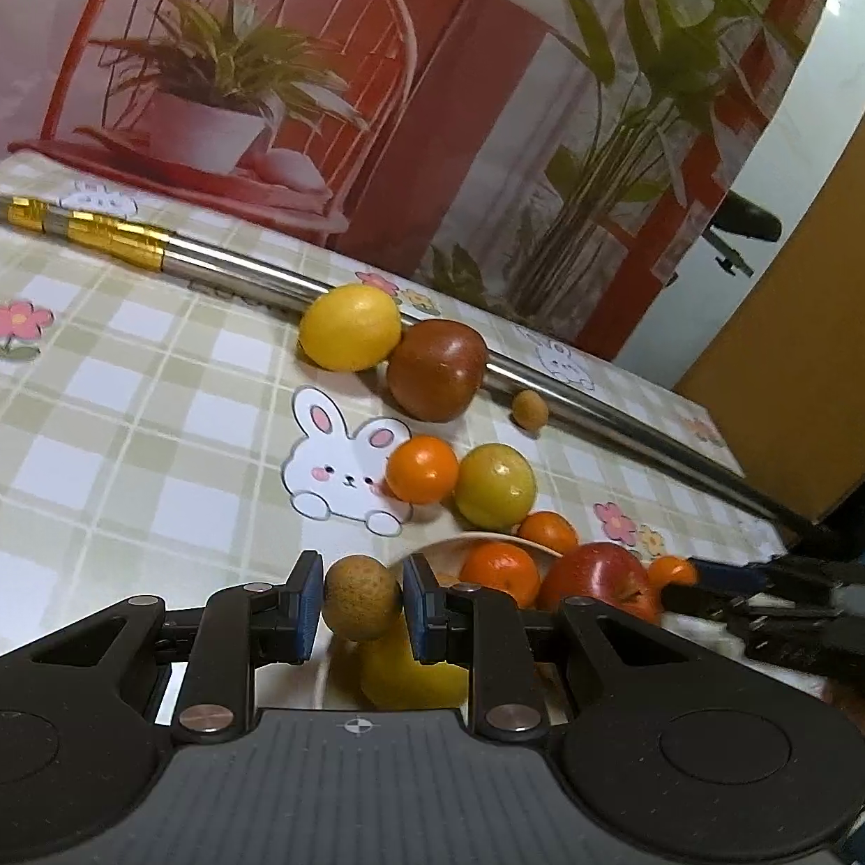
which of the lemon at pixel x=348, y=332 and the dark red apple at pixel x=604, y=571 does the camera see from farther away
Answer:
The more distant is the lemon.
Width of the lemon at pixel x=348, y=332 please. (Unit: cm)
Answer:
Close to 6.0 centimeters.
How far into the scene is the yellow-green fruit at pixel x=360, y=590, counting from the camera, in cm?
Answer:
13.4 centimeters or so.
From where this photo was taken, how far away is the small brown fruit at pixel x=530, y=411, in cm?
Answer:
It's about 35.8 centimeters away.
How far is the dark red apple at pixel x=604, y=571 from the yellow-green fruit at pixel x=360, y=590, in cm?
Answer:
12.4 centimeters
